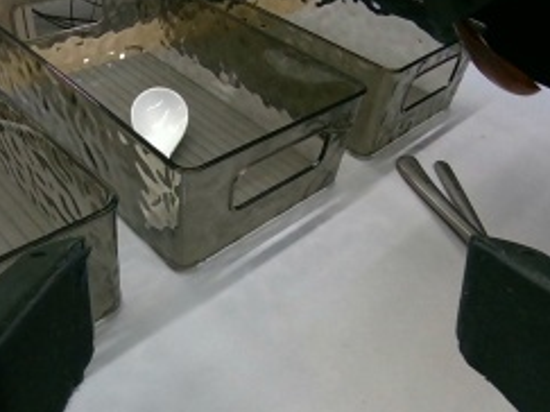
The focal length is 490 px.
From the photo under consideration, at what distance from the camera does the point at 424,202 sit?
37.1cm

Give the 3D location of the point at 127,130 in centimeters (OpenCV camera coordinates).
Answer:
(-7.6, -3.9, 25.1)

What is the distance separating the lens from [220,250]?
30.0 cm

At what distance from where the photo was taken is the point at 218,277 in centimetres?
28.6

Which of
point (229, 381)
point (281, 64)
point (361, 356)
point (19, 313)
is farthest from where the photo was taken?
point (281, 64)

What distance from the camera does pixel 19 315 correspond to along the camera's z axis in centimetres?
6.5

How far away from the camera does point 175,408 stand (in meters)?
0.223

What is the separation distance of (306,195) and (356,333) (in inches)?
4.28

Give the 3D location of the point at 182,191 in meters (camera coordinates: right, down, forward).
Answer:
(-0.046, -0.007, 0.239)

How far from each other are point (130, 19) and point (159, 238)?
0.895 feet

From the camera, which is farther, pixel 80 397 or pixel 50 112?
pixel 50 112

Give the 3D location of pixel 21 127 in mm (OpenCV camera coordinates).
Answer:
(-138, -42, 258)

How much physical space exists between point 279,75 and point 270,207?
0.368 feet

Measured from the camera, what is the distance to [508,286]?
0.085m

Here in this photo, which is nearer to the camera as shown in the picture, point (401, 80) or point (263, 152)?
point (263, 152)

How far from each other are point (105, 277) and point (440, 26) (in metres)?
0.216

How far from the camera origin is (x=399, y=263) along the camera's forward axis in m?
0.319

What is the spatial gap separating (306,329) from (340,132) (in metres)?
0.130

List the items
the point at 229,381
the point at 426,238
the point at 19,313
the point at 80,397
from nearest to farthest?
1. the point at 19,313
2. the point at 80,397
3. the point at 229,381
4. the point at 426,238

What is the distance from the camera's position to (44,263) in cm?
8.0

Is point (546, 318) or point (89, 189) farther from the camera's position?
point (89, 189)

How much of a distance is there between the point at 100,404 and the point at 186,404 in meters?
0.040

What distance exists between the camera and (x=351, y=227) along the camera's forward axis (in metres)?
0.337
